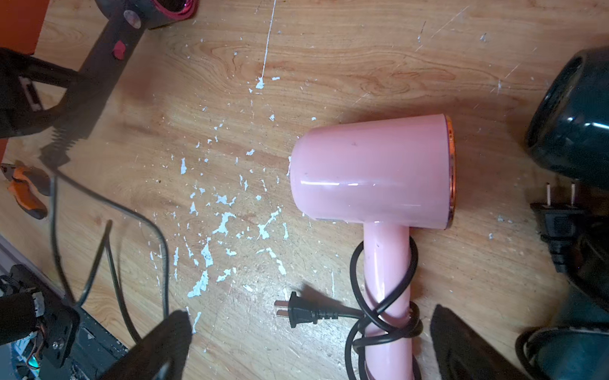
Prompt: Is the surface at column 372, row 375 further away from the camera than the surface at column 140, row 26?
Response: No

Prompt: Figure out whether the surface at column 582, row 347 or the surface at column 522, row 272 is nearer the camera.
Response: The surface at column 582, row 347

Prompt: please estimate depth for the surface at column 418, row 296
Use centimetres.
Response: 21.3cm

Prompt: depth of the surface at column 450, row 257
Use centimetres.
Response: 20.6cm

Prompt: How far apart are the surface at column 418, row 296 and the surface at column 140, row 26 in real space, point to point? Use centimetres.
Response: 42.1cm

